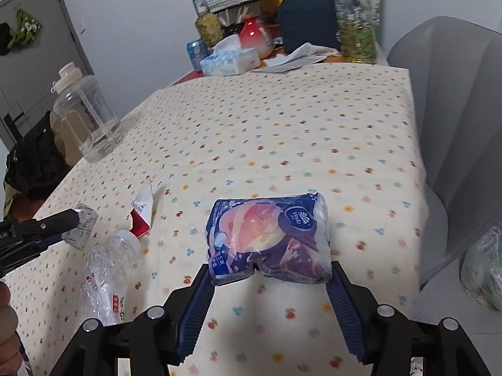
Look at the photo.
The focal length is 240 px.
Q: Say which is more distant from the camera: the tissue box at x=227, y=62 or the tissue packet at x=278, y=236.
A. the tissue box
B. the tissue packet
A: A
